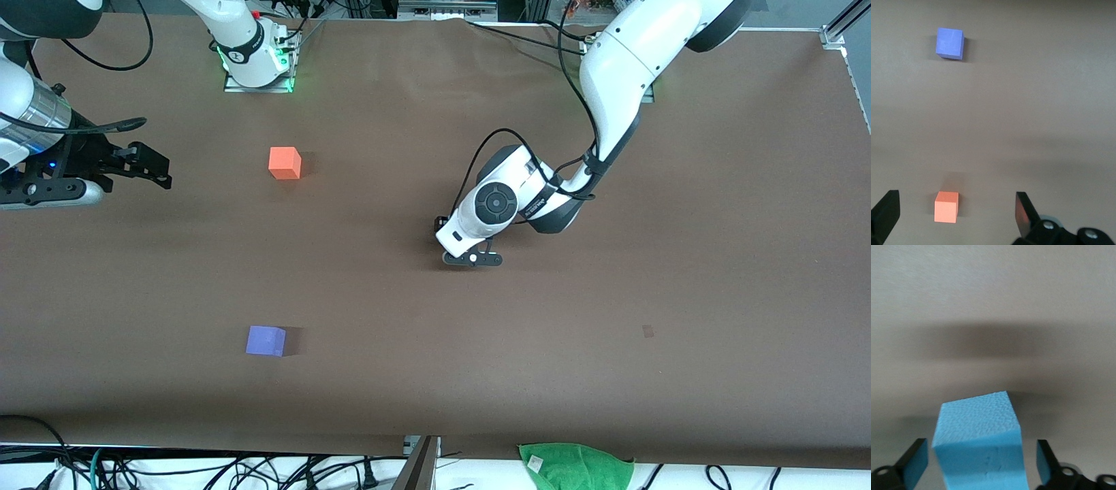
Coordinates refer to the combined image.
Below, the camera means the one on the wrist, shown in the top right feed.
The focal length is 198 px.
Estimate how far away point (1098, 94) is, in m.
0.54
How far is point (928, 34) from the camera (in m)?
0.53
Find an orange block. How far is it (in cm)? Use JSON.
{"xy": [945, 207], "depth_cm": 54.8}
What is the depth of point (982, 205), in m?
0.60
